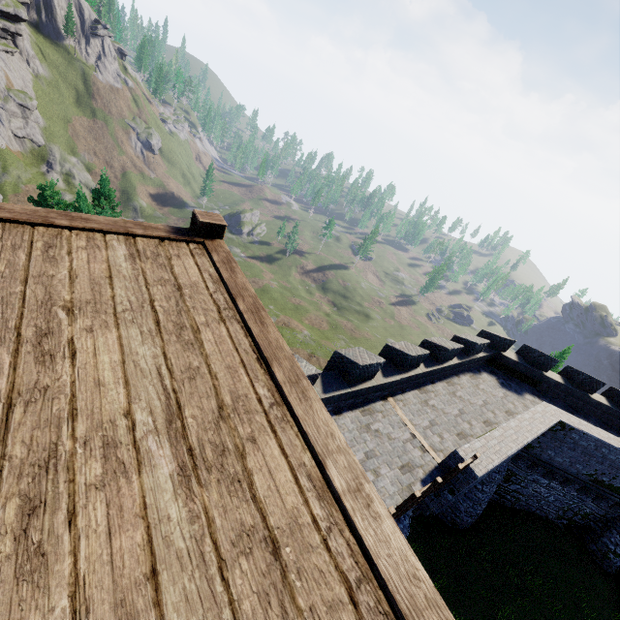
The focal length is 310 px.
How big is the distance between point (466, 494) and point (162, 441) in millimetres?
20497

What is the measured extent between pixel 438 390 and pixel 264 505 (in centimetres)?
1464

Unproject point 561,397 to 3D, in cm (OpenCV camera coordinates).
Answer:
(1500, 523, 1850)

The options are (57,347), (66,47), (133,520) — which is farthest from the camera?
(66,47)

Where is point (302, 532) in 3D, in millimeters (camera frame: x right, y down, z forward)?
(-36, 1104, 1540)

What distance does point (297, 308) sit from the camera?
67.1 metres

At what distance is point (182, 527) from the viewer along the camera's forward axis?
137 centimetres

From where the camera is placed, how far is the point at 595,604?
1550cm

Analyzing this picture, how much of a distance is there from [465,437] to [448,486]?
8.95ft

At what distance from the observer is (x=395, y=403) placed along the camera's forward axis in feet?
41.2

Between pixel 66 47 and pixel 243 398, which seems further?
pixel 66 47

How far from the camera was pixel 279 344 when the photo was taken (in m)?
2.52

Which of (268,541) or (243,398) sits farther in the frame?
(243,398)

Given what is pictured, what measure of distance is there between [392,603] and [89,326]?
227cm

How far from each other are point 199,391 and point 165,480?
550mm

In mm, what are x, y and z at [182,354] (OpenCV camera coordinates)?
(-874, 302, 2127)

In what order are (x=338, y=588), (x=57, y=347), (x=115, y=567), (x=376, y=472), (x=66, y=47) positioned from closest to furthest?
(x=115, y=567) → (x=338, y=588) → (x=57, y=347) → (x=376, y=472) → (x=66, y=47)

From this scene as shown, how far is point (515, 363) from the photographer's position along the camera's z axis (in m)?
18.2

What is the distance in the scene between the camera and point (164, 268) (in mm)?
2809

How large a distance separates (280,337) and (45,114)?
92540 millimetres

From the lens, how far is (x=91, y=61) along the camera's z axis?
248 feet

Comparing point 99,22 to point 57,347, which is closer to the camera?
point 57,347

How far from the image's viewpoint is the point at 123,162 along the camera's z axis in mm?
77000
